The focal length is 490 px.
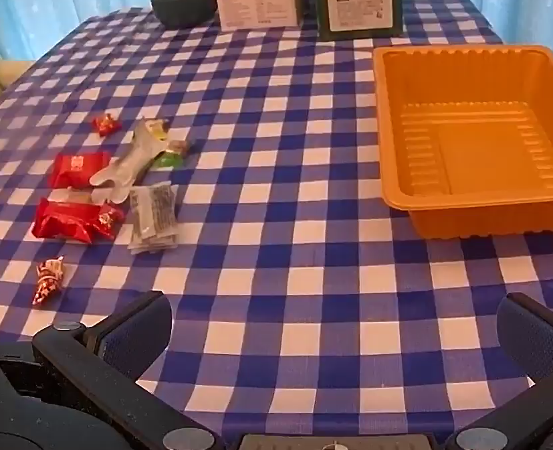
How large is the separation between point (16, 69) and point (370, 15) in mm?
1166

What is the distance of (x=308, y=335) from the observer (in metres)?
0.35

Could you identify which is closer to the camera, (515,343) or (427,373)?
(515,343)

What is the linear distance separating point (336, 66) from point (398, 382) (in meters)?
0.46

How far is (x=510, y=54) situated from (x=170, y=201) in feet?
1.34

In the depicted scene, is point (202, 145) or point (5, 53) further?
point (5, 53)

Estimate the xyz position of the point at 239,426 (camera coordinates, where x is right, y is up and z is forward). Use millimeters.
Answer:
(-25, -125, 294)

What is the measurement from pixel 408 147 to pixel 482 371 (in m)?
0.26

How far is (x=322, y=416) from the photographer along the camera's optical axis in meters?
0.30

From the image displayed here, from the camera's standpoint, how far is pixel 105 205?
0.47 meters

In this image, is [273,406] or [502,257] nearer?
[273,406]

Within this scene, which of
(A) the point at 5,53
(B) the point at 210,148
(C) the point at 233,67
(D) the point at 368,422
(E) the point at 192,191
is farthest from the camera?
(A) the point at 5,53

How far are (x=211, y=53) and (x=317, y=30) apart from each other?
17.4 centimetres

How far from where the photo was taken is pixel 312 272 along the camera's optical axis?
39.9 cm

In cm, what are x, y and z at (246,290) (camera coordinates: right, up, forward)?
(-2.4, -5.2, 39.4)

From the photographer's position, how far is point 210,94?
637mm

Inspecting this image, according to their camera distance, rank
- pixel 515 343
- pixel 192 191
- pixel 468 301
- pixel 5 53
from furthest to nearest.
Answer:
pixel 5 53, pixel 192 191, pixel 468 301, pixel 515 343

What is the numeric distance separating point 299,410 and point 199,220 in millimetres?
217

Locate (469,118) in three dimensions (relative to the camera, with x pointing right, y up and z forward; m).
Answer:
(0.215, 0.117, 0.522)

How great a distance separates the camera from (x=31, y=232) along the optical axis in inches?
18.98

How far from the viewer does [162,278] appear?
41.6 cm

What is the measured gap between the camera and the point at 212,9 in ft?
2.78

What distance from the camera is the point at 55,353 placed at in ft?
0.26
